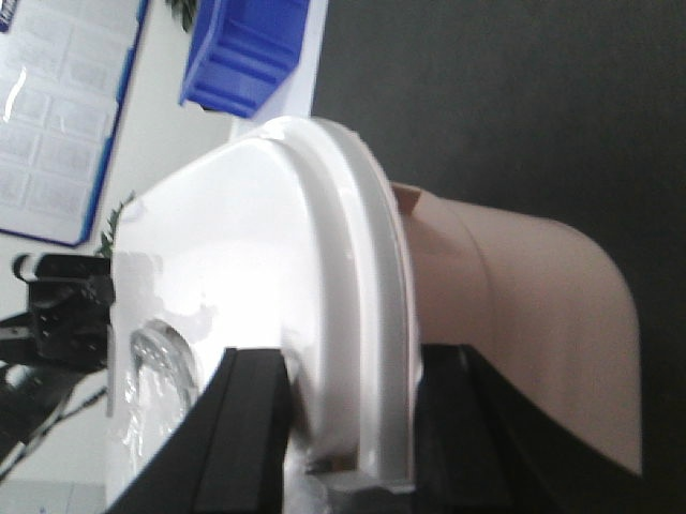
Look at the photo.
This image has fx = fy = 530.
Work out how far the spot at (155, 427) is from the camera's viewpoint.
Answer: ~17.8 centimeters
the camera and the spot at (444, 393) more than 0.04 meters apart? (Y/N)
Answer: Y
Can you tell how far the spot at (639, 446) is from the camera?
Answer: ~17.5 centimeters
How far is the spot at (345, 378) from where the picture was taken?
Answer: ~10.4 centimeters
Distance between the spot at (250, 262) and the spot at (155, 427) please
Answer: ~9.0 centimeters
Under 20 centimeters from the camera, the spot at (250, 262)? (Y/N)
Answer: Y
